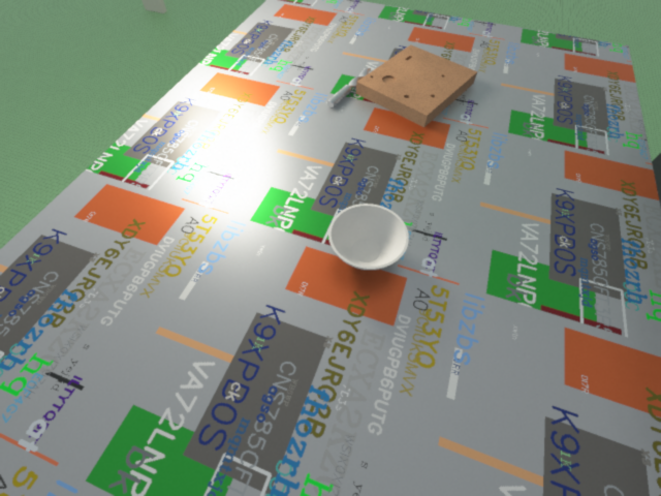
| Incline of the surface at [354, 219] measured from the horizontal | 53 deg |
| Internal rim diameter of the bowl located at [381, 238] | 77 millimetres |
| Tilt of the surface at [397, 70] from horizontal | 0 deg |
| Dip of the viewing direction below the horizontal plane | 56 deg |
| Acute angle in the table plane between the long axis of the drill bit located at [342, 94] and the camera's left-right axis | 55 deg |
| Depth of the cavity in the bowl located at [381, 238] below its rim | 30 millimetres |
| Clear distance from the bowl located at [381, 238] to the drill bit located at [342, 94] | 219 millimetres |
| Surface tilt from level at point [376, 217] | 56 deg |
